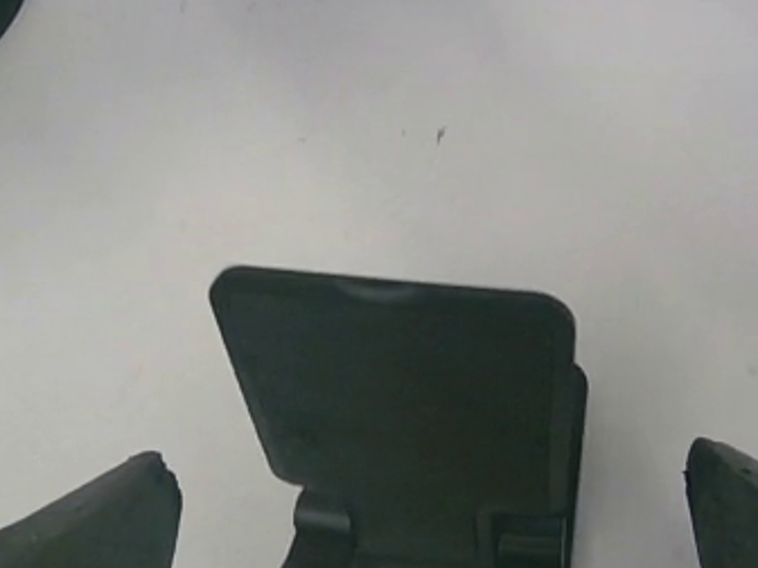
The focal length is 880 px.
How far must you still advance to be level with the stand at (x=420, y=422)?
0.026 metres

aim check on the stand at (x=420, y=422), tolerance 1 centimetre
no

